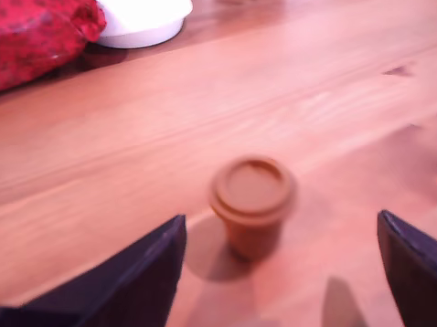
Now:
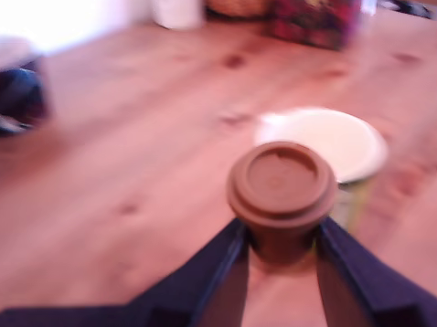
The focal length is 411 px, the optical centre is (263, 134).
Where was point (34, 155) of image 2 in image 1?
[272, 6]
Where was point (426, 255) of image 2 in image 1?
out of view
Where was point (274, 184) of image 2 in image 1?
moved
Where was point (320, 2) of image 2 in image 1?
out of view
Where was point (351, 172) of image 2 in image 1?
out of view
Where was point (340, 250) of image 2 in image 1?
on the gripper
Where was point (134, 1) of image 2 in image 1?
out of view
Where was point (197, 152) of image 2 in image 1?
out of view
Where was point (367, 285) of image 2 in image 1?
on the gripper
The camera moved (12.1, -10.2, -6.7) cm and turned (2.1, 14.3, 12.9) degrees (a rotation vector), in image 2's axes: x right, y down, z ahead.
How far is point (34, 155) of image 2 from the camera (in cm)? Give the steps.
Same point in image 1: (272, 6)
Lens distortion: small
Corrected for the turn = (272, 6) rotated by (-2.1, -14.3, -12.9) degrees = (141, 31)
Shift in y = 31 - 155 = -124 px
Pixels from centre = 31 - 134 = -103 px
Depth = (focal length * move down - pixels from centre * move ahead) / shift = (411 * (-10.2) - (-103) * (-6.7)) / (-124) = (-4192.2 - 690.1) / (-124) = -4882.3 / (-124) = 39.4 cm
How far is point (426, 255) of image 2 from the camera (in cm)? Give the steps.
Same point in image 1: out of view, so can't triangulate
Estimated depth: about 30.3 cm
